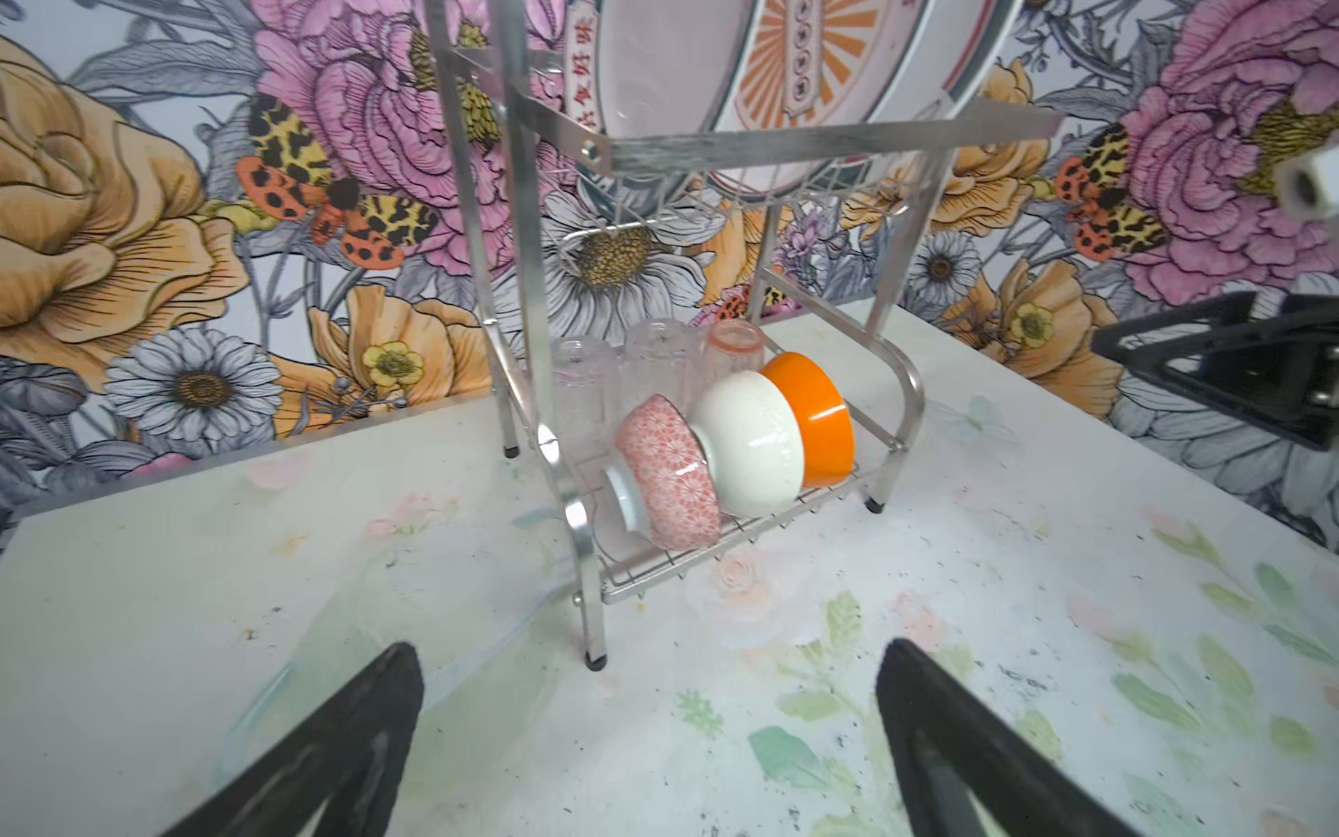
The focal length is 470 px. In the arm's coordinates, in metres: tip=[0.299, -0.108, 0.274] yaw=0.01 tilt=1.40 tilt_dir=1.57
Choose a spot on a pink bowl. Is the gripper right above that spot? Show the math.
Pink bowl: at (670, 471)
Where the gripper would land: below the picture
Gap right in the picture ≈ 0.021 m
Gap up in the picture ≈ 0.181 m
Picture right, in the arm's axes = (cos(yaw), sin(yaw)) = (cos(0.01), sin(0.01)) = (1.000, 0.010)
Picture up, in the arm's axes = (-sin(yaw), cos(yaw)) = (-0.010, 1.000)
Move = gap right · picture right + gap up · picture up = 0.021 · (1.000, 0.010) + 0.181 · (-0.010, 1.000) = (0.019, 0.181) m
Goal = tip + move = (0.299, -0.108) + (0.019, 0.181) = (0.318, 0.073) m
Length of the move = √(0.019² + 0.181²) = 0.182 m
Lined up (within 0.02 m)? 0.182 ≥ 0.02, so no
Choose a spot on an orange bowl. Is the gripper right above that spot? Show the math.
Orange bowl: at (818, 420)
Where the gripper would land: below the picture
Gap right in the picture ≈ 0.137 m
Gap up in the picture ≈ 0.238 m
Picture right, in the arm's axes = (cos(yaw), sin(yaw)) = (cos(0.01), sin(0.01)) = (1.000, 0.010)
Picture up, in the arm's axes = (-sin(yaw), cos(yaw)) = (-0.010, 1.000)
Move = gap right · picture right + gap up · picture up = 0.137 · (1.000, 0.010) + 0.238 · (-0.010, 1.000) = (0.135, 0.239) m
Goal = tip + move = (0.299, -0.108) + (0.135, 0.239) = (0.434, 0.131) m
Length of the move = √(0.135² + 0.239²) = 0.274 m
Lined up (within 0.02 m)? 0.274 ≥ 0.02, so no
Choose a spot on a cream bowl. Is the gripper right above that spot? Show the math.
Cream bowl: at (754, 441)
Where the gripper would land: below the picture
Gap right in the picture ≈ 0.083 m
Gap up in the picture ≈ 0.212 m
Picture right, in the arm's axes = (cos(yaw), sin(yaw)) = (cos(0.01), sin(0.01)) = (1.000, 0.010)
Picture up, in the arm's axes = (-sin(yaw), cos(yaw)) = (-0.010, 1.000)
Move = gap right · picture right + gap up · picture up = 0.083 · (1.000, 0.010) + 0.212 · (-0.010, 1.000) = (0.081, 0.213) m
Goal = tip + move = (0.299, -0.108) + (0.081, 0.213) = (0.380, 0.105) m
Length of the move = √(0.081² + 0.213²) = 0.228 m
Lined up (within 0.02 m)? 0.228 ≥ 0.02, so no
